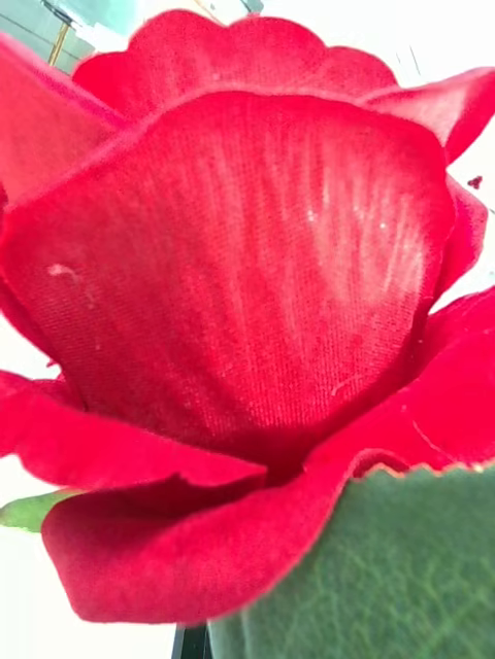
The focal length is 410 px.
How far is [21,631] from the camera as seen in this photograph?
1.177 ft

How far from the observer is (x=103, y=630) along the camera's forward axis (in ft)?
1.300

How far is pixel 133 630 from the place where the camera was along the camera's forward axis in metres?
0.411

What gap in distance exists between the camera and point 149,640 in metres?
0.414
